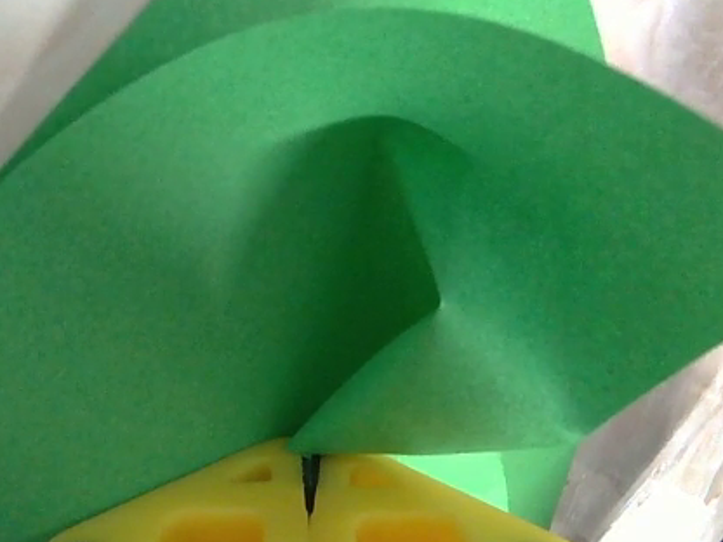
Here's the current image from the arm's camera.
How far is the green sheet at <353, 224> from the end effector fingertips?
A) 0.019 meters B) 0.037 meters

B)

